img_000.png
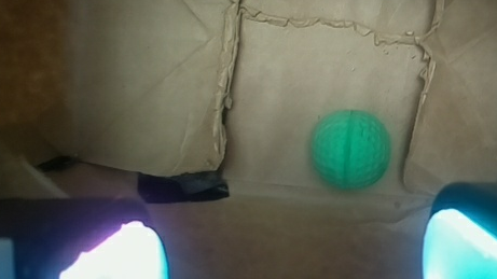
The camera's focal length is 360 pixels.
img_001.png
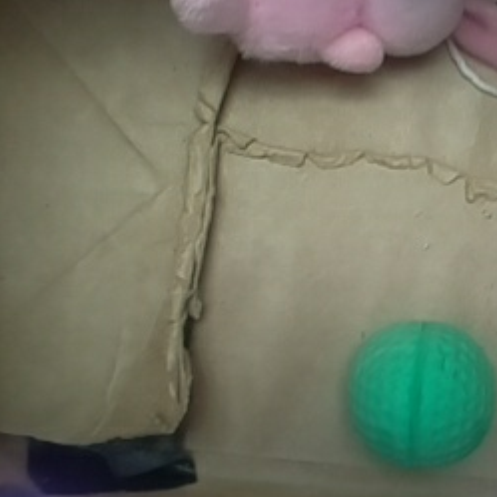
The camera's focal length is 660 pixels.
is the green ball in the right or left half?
Right.

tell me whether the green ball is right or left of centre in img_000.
Right.

